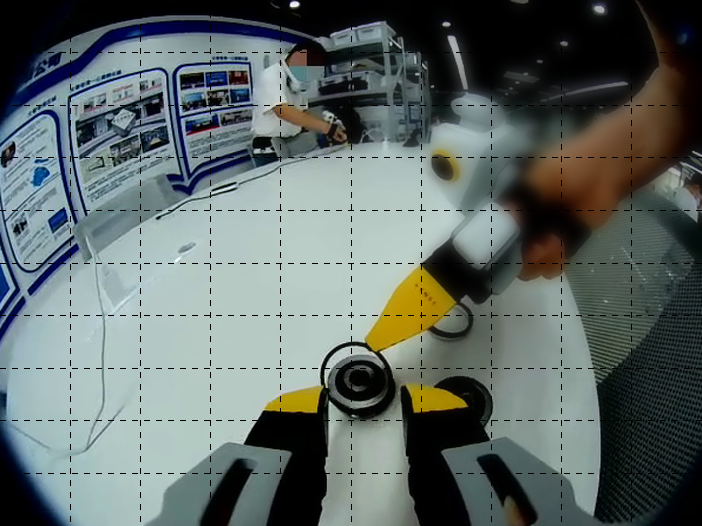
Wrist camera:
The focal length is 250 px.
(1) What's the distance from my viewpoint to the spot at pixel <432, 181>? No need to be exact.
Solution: 59 cm
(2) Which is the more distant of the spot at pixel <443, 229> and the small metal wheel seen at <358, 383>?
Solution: The spot at pixel <443, 229>
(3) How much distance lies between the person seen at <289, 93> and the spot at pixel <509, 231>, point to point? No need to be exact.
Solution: 161 cm
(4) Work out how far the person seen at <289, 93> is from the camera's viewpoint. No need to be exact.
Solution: 125 cm
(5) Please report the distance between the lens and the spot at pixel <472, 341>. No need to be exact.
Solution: 18 cm
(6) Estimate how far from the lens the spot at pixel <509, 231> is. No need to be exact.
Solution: 10 cm
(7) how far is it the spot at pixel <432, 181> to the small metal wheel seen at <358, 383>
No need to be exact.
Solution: 57 cm
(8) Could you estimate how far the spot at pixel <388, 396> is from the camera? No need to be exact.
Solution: 14 cm
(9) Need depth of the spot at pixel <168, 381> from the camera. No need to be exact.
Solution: 16 cm
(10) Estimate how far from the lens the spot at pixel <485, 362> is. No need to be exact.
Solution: 16 cm
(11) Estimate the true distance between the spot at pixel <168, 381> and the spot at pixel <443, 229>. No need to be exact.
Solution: 39 cm
